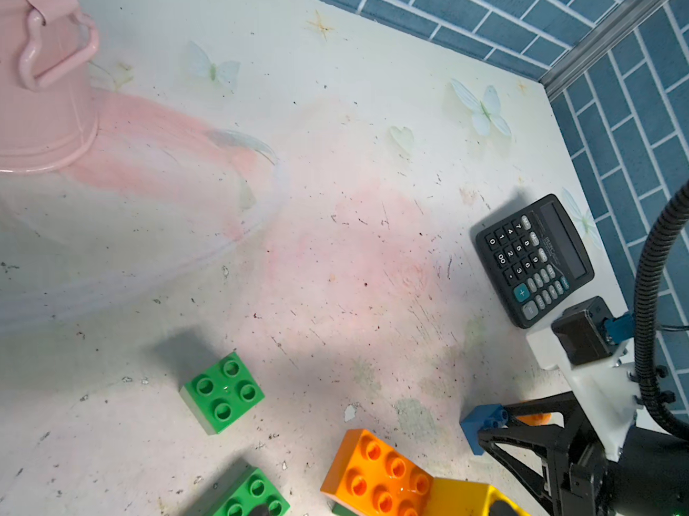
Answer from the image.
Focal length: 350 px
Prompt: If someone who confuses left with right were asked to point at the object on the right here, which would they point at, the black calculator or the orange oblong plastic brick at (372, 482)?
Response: the orange oblong plastic brick

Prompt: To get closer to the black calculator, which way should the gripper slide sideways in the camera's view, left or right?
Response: right

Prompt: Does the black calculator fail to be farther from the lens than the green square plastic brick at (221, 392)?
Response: no

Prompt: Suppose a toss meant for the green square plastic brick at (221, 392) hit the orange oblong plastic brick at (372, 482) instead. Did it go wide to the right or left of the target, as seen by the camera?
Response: right

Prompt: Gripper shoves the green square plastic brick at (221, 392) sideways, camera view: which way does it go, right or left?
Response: left

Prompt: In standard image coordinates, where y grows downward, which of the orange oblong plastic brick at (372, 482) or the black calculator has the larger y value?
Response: the orange oblong plastic brick

